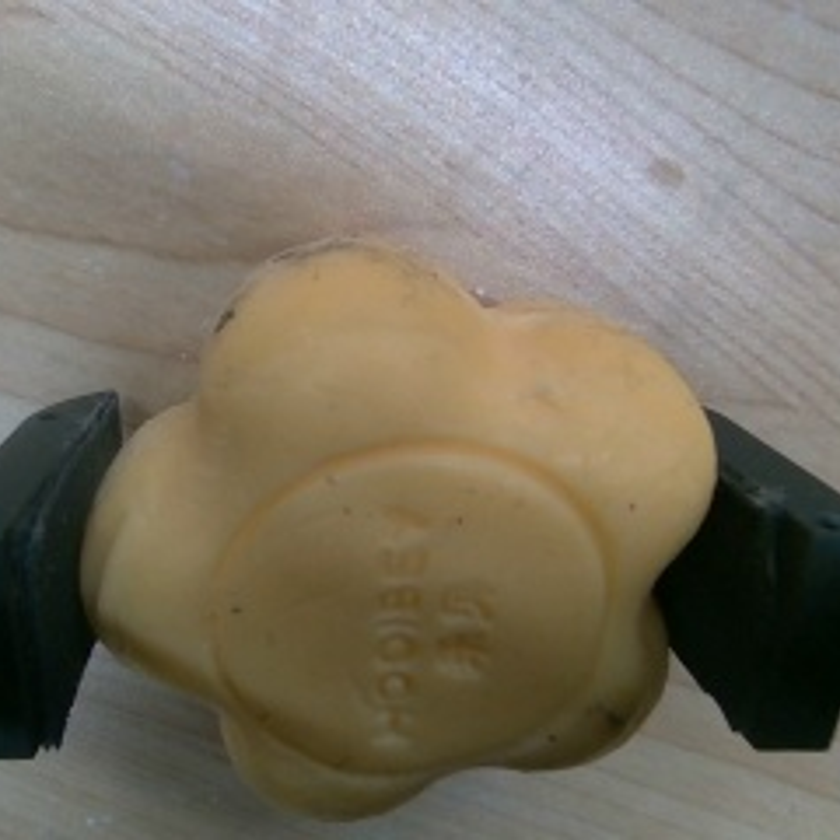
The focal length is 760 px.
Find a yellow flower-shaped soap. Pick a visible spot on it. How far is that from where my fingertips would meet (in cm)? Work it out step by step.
Where the fingertips would meet: at (384, 463), depth: about 11.2 cm
Yellow flower-shaped soap: at (390, 526), depth: about 6.1 cm
Forward = object depth - fingertip depth = 6.1 - 11.2 = -5.1 cm
Right of the fingertips: about -0.4 cm
Down from the fingertips: about 0.2 cm
Distance = sqrt(forward^2 + right^2 + down^2) = sqrt((-5.1)^2 + (-0.4)^2 + 0.2^2) = 5.1 cm
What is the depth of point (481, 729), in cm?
6.9
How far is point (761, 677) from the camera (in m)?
0.070
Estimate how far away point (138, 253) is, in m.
0.097
